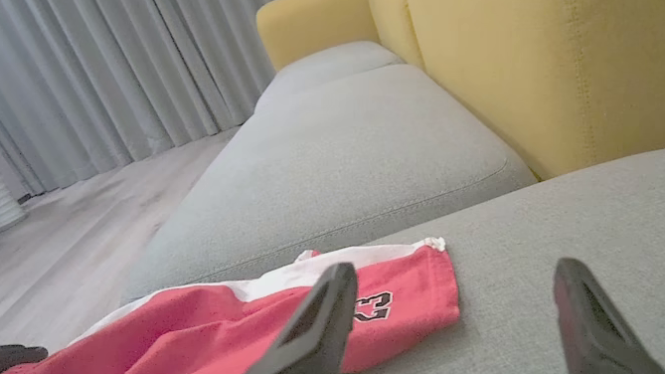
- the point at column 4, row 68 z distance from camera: 146 in
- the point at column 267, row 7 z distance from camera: 114 in
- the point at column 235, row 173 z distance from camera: 35 in
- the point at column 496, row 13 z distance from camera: 27 in
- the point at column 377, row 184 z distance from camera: 25 in
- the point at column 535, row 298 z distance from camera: 11 in
